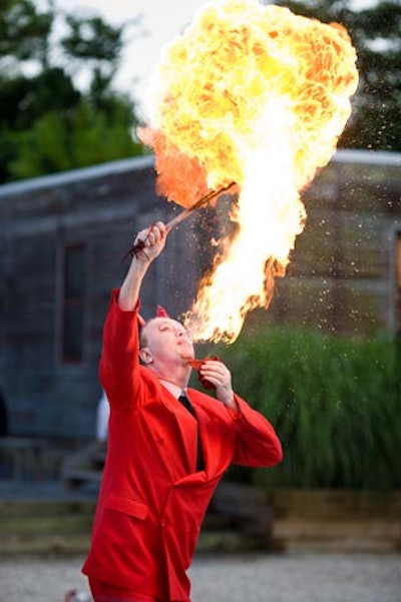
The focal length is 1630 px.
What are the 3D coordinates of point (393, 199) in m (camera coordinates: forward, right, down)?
(15.12, 1.79, -0.94)

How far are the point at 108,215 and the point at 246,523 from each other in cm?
499

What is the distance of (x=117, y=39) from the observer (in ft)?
109

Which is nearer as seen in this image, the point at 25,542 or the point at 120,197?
the point at 25,542

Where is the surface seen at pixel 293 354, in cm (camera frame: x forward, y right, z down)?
(1364, 78, 45)

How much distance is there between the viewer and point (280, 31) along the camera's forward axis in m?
6.39

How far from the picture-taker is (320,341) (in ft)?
42.7

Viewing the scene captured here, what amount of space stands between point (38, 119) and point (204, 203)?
2585 centimetres

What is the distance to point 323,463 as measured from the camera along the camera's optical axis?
44.4ft

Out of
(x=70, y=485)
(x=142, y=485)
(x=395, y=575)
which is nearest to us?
(x=142, y=485)

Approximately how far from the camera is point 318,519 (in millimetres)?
13266

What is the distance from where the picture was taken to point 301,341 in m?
12.9

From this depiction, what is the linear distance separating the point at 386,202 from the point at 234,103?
9012 mm

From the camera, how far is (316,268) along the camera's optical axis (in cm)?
967

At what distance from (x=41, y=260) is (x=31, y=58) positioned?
14.1 metres

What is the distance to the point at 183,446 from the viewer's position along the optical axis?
18.9 feet

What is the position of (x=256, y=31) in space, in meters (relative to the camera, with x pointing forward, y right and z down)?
(6.37, 0.22, -1.06)

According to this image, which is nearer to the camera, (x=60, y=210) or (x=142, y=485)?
(x=142, y=485)

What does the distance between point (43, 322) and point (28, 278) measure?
577 mm

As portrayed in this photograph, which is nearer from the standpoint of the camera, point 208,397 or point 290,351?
point 208,397

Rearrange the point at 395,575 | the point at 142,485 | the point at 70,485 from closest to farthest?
1. the point at 142,485
2. the point at 395,575
3. the point at 70,485

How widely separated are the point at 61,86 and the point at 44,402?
14.3 metres

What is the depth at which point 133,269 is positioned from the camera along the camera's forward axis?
5.50 m
